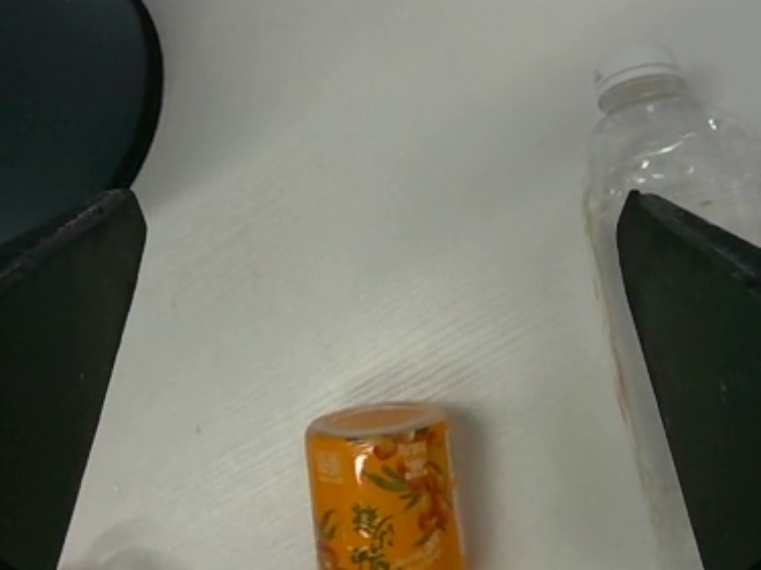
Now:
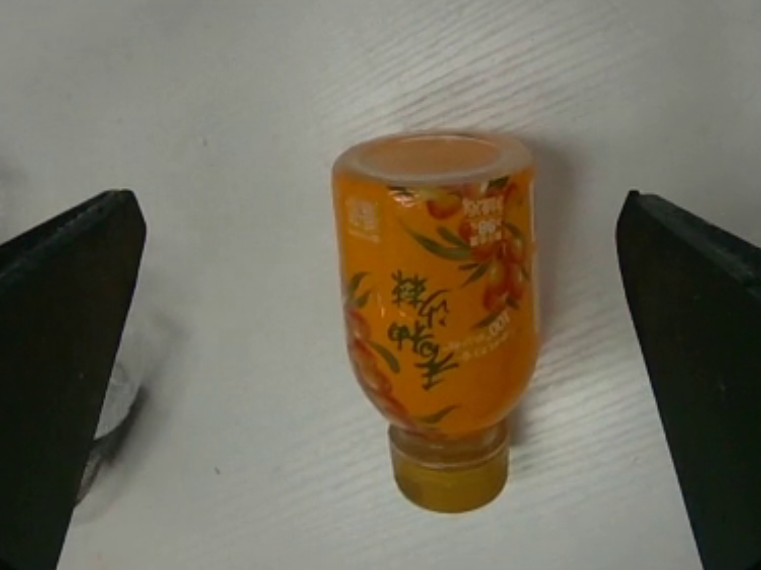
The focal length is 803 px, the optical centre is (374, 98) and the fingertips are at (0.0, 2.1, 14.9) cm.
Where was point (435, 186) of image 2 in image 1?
[378, 436]
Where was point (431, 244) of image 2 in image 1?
[378, 480]
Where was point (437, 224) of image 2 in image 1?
[381, 463]
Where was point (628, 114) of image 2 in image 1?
[515, 383]
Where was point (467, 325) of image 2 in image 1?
[409, 544]
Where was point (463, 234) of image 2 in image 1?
[400, 470]
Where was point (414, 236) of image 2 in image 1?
[366, 474]
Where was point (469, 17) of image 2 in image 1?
[398, 317]
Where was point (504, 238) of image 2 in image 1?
[429, 473]
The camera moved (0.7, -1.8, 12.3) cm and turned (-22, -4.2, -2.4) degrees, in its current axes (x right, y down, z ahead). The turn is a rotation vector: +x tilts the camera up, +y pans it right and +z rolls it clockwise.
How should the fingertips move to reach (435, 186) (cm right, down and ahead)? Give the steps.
Same point in image 1: (378, 436)
Lens distortion: small
Corrected for the turn = (378, 436) rotated by (22, 4.2, 2.4) degrees = (428, 111)
Disparity in y = 111 - 186 = -75 px
Pixels from centre = 111 - 98 = 13 px
Depth = (focal length * move down - pixels from centre * move ahead) / disparity = (803 * (-1.8) - 13 * 12.3) / (-75) = (-1445.4 - 159.9) / (-75) = -1605.3 / (-75) = 21.4 cm
Right of the camera = (x - centre x) * depth / focal length = (435 - 374) * 21.4 / 803 = 1.6 cm
Down from the camera = (y - centre y) * depth / focal length = (186 - 98) * 21.4 / 803 = 2.3 cm
From the fingertips = (right, down, depth) - fingertips = (1.6, 2.3, 21.4) - (0.0, 2.1, 14.9) = (1.6, 0.2, 6.5) cm
Between the fingers? no
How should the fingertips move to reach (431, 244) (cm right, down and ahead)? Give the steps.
Same point in image 1: (378, 480)
Lens distortion: small
Corrected for the turn = (378, 480) rotated by (22, 4.2, 2.4) degrees = (426, 148)
Disparity in y = 148 - 244 = -96 px
Pixels from centre = 148 - 98 = 50 px
Depth = (focal length * move down - pixels from centre * move ahead) / disparity = (803 * (-1.8) - 50 * 12.3) / (-96) = (-1445.4 - 615) / (-96) = -2060.4 / (-96) = 21.5 cm
Right of the camera = (x - centre x) * depth / focal length = (431 - 374) * 21.5 / 803 = 1.5 cm
Down from the camera = (y - centre y) * depth / focal length = (244 - 98) * 21.5 / 803 = 3.9 cm
From the fingertips = (right, down, depth) - fingertips = (1.5, 3.9, 21.5) - (0.0, 2.1, 14.9) = (1.5, 1.8, 6.6) cm
Between the fingers? no
